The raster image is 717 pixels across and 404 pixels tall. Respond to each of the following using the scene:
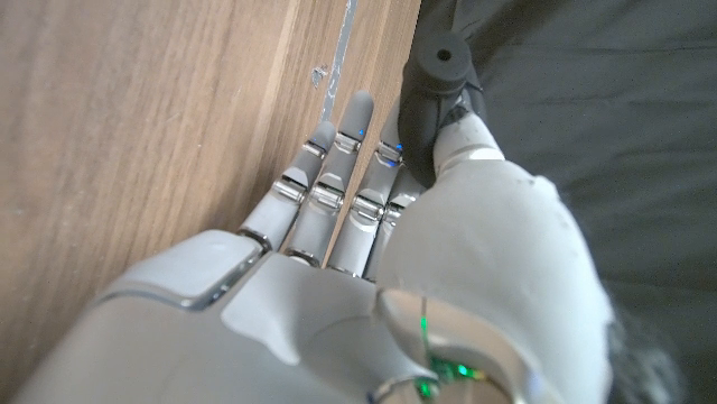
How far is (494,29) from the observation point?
48.6cm

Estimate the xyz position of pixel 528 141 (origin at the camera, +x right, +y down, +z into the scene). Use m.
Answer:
(0.301, -0.116, 0.454)

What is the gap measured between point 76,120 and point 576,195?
58.1 cm

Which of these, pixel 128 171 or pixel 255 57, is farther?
pixel 255 57

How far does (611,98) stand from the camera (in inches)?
16.86

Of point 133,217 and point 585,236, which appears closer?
point 133,217

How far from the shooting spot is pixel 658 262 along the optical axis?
0.40 metres

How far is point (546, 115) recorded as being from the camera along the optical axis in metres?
0.45

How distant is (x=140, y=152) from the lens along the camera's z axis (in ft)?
0.36

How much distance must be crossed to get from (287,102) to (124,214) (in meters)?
0.12

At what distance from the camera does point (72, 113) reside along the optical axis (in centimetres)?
8.9

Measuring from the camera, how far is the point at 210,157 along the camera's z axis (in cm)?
14.2

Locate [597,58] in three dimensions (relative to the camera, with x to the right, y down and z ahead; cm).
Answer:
(41.3, -24.6, 43.8)

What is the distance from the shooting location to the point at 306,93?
0.21 metres

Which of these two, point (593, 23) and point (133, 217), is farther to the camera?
point (593, 23)

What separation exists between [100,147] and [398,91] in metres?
0.47

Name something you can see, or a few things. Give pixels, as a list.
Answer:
- blower [431, 83]
